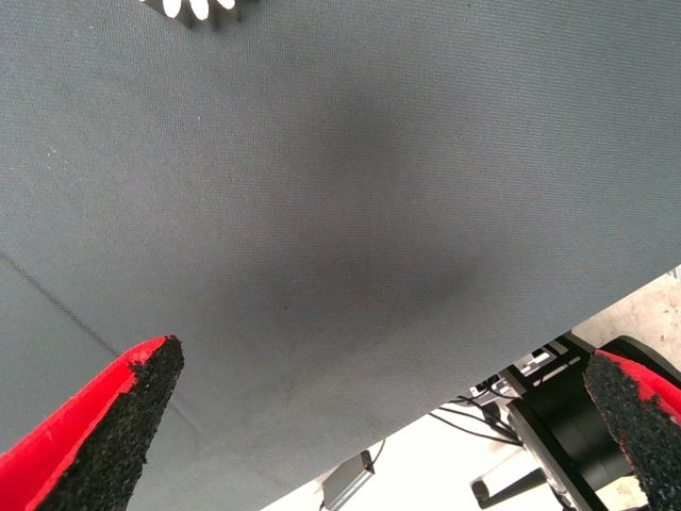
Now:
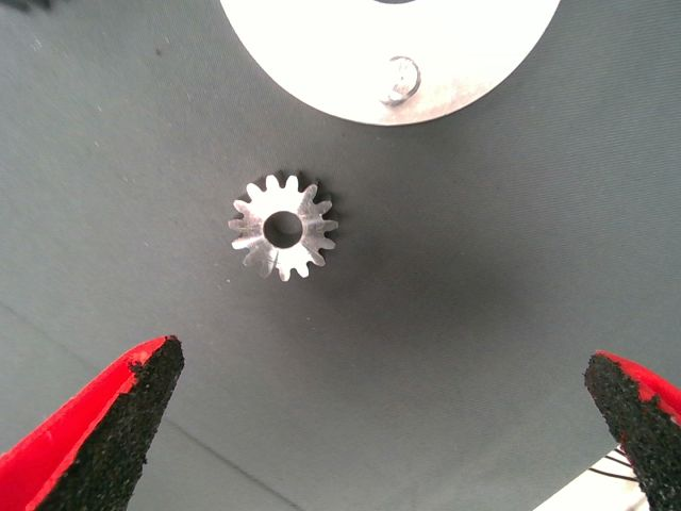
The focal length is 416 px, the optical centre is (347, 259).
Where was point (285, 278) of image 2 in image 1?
[175, 10]
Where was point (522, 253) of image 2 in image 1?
[478, 105]
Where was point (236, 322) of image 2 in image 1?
[95, 96]
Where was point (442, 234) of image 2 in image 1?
[392, 48]
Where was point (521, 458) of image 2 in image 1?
[419, 359]
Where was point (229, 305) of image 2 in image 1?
[87, 66]
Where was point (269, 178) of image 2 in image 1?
out of view
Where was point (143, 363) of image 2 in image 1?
on the gripper
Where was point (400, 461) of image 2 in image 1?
[282, 339]
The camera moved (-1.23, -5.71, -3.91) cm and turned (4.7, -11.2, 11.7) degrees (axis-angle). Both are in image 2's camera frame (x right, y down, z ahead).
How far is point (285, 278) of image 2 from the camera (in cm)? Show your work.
Match in image 1: (175, 10)
Lens distortion: small
Corrected for the turn = (175, 10) rotated by (-4.7, 11.2, -11.7) degrees = (231, 96)
Shift in y = 96 - 278 = -182 px
Pixels from centre = 96 - 259 = -163 px
Depth = (focal length * move down - pixels from centre * move ahead) / shift = (416 * (-5.71) - (-163) * (-3.91)) / (-182) = (-2375.36 - 637.33) / (-182) = -3012.69 / (-182) = 16.6 cm
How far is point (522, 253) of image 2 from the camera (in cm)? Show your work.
Match in image 1: (478, 105)
Lens distortion: small
Corrected for the turn = (478, 105) rotated by (-4.7, 11.2, -11.7) degrees = (535, 100)
Shift in y = 100 - 253 = -153 px
Pixels from centre = 100 - 259 = -159 px
Depth = (focal length * move down - pixels from centre * move ahead) / shift = (416 * (-5.71) - (-159) * (-3.91)) / (-153) = (-2375.36 - 621.69) / (-153) = -2997.05 / (-153) = 19.6 cm
